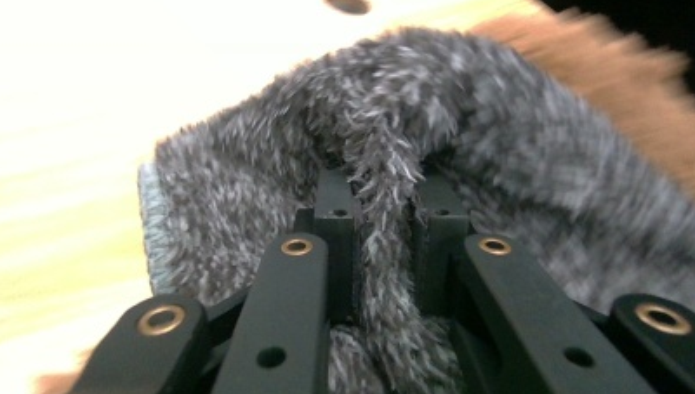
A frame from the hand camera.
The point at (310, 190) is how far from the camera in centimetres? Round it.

11

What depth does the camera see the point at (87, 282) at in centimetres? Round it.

18

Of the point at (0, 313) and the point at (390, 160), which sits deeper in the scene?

point at (0, 313)

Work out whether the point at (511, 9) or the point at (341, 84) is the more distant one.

point at (511, 9)

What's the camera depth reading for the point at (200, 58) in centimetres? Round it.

29

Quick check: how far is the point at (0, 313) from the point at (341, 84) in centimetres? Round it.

18

